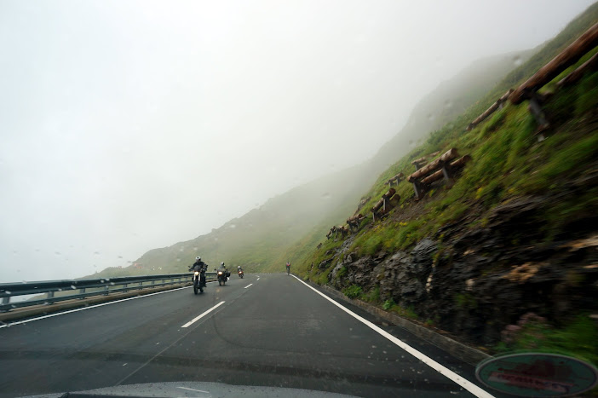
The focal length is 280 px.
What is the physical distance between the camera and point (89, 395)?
252cm

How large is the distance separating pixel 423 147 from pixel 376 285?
22.8 meters

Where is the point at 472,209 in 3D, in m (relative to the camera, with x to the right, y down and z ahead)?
(4.22, 0.25, 6.83)

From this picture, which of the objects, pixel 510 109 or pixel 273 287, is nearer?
pixel 510 109

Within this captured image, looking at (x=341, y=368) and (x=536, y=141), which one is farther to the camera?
(x=536, y=141)

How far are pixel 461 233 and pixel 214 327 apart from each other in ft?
19.6

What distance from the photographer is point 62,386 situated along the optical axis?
329cm

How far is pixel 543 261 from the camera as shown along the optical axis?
13.2 ft

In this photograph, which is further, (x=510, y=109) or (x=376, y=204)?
(x=376, y=204)

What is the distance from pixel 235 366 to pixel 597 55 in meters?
8.98

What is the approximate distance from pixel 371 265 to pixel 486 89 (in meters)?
45.6

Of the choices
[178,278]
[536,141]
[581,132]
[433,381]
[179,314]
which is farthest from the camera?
[178,278]

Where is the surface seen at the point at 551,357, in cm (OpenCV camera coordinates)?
(219, 137, 243)

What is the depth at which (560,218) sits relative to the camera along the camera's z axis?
13.7ft

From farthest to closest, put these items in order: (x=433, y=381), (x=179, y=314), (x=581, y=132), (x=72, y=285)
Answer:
(x=72, y=285) > (x=179, y=314) > (x=581, y=132) > (x=433, y=381)

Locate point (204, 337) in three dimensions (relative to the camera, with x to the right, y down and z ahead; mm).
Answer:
(-1875, 2749, 5586)

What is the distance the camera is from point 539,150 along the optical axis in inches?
241

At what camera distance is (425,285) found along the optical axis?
21.1 ft

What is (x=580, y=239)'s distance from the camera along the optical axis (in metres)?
3.76

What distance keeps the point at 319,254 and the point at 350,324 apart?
70.7 feet

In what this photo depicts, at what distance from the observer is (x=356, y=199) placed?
78.5 meters

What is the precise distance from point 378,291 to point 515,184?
4.78m

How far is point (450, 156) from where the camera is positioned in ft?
34.5
